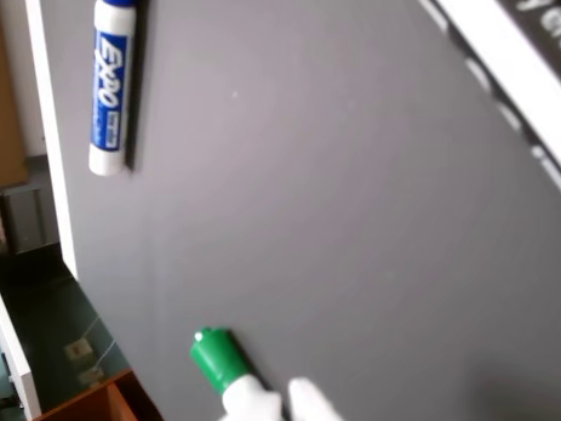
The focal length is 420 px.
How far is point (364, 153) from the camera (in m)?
0.109
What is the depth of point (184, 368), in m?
0.250
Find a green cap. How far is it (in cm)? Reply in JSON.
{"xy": [215, 358], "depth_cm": 18.1}
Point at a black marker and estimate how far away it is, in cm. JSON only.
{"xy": [551, 66], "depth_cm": 6.1}
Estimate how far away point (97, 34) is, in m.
0.189
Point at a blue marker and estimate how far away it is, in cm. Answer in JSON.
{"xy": [112, 66], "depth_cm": 19.5}
